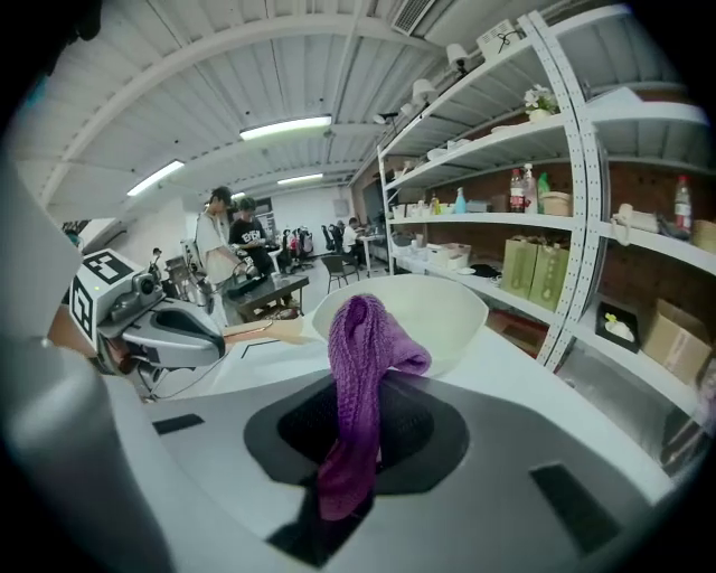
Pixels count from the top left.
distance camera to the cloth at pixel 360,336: 9cm
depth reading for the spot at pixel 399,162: 202cm
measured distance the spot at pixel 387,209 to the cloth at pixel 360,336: 223cm
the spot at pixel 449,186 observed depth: 168cm
